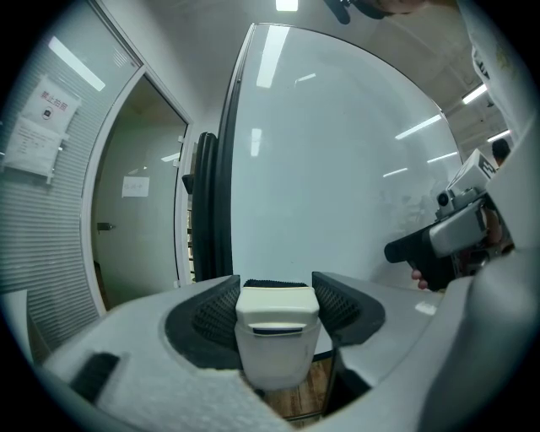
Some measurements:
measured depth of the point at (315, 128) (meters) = 0.149
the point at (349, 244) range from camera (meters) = 0.146
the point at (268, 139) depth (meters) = 0.141
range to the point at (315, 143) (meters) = 0.148
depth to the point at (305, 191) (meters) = 0.143
